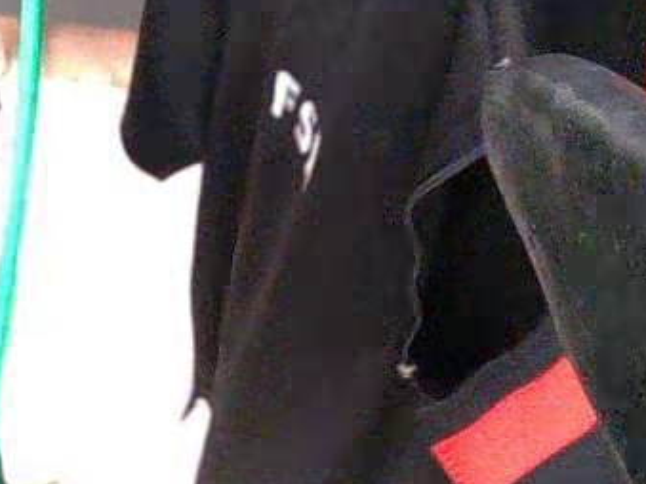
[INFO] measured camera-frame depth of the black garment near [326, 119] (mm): 312
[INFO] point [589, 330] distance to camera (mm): 87
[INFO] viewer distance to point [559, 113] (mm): 87
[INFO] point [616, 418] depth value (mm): 84
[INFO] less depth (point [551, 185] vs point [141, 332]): point [551, 185]
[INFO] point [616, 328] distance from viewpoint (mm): 82
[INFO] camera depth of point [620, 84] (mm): 86
